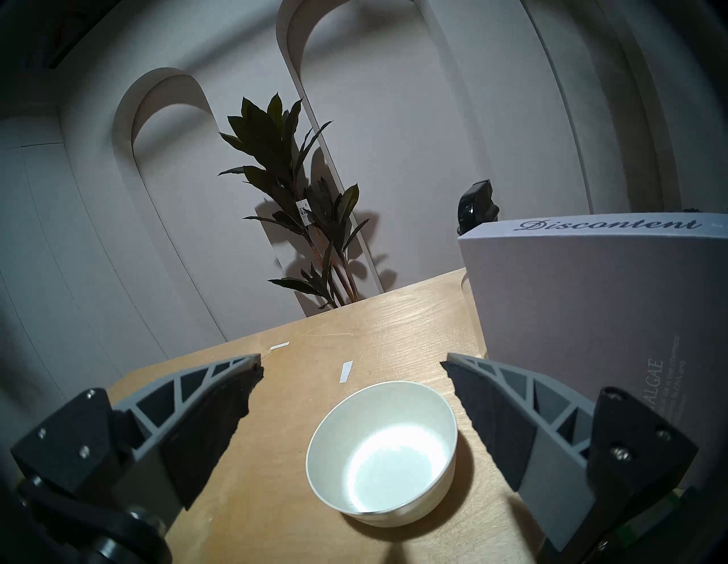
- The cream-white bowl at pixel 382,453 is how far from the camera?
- Roughly 9.2 in.
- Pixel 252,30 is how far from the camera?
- Roughly 48.8 in.
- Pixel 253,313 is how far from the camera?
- Roughly 78.8 in.
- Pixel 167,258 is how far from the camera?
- Roughly 71.2 in.
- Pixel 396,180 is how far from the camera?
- Roughly 63.9 in.
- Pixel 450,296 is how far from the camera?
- Roughly 18.1 in.
